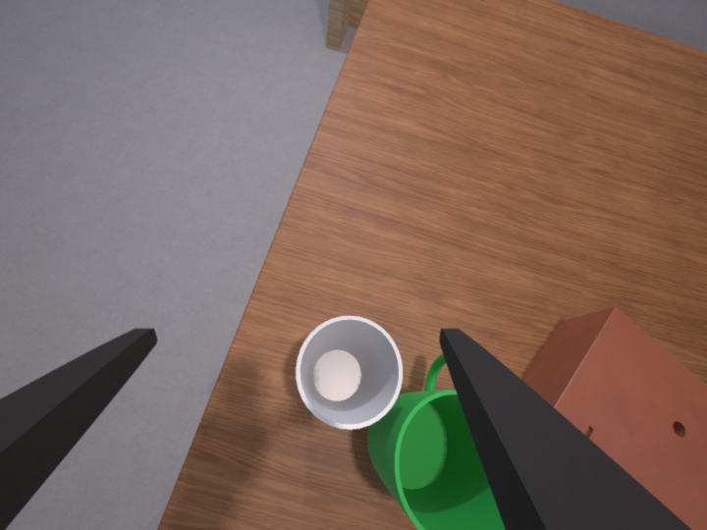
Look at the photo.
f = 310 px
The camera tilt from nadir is 23°.
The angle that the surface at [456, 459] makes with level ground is 87°.
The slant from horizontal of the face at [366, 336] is 83°.
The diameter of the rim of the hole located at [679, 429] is 13 millimeters.
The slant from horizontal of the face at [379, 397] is 83°.
